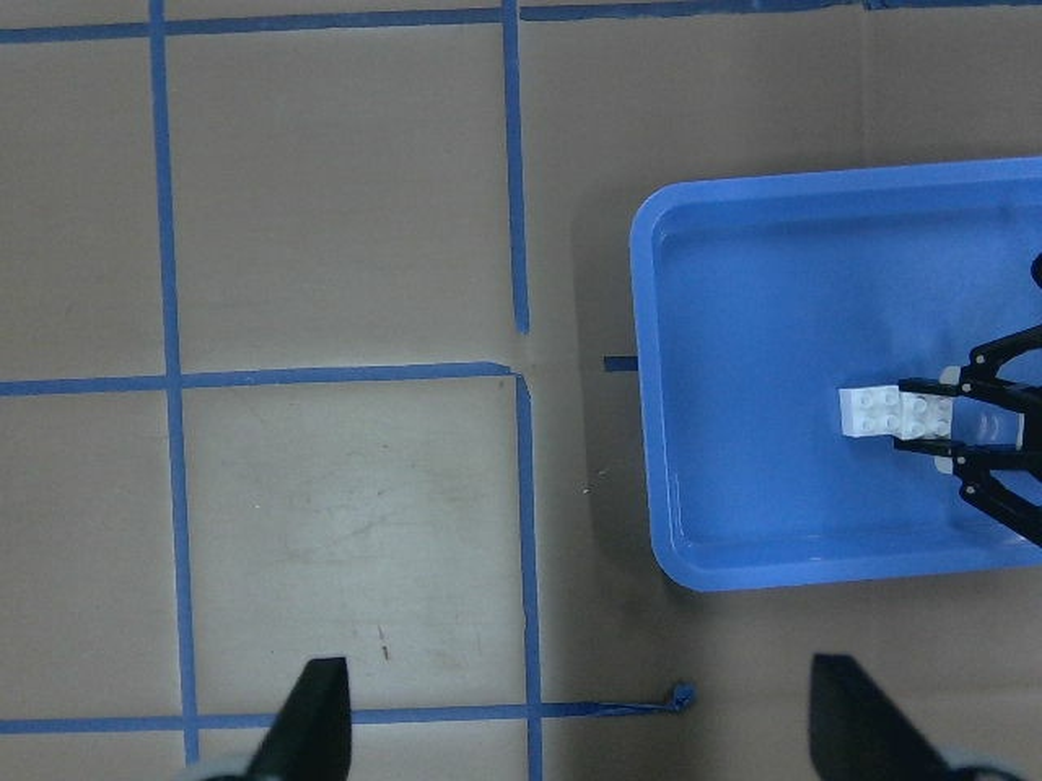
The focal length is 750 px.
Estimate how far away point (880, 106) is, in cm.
51.6
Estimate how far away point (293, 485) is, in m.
0.523
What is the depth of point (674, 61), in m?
0.515
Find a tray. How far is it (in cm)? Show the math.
Pixel: (684, 552)
Edge pixels: (833, 172), (862, 580)
Size in pixels = √((862 - 833)² + (580 - 172)²) = 409 px
Real size ≈ 26.5 cm
Distance = focal length × real size / size in pixels = 750 × 26.5 / 409 = 48.6 cm
